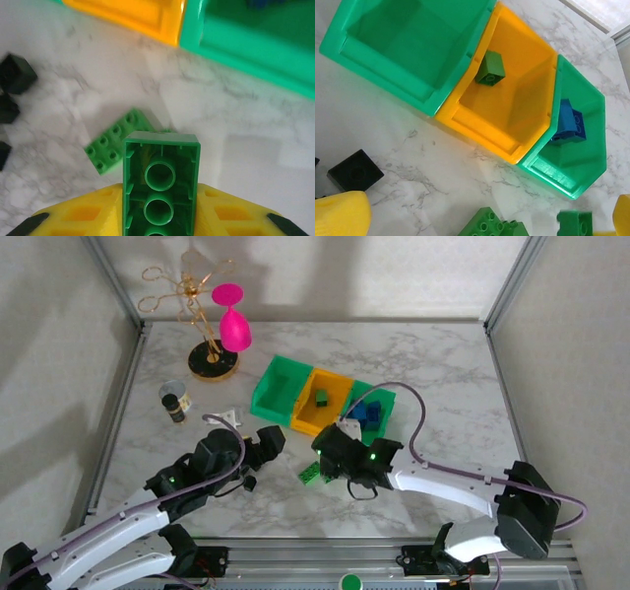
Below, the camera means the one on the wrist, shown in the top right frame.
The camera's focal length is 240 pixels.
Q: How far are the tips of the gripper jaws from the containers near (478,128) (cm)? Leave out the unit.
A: 18.9
